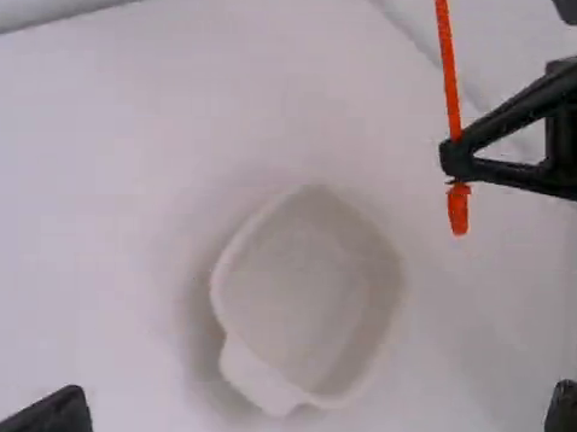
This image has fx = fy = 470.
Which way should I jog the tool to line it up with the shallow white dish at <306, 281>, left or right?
Left, judging by the image.

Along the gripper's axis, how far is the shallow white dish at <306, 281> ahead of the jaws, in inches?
About 11.2 in.

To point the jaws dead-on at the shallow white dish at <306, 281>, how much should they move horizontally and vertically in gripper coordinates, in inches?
Shift 0.4 in left and 5.7 in down.

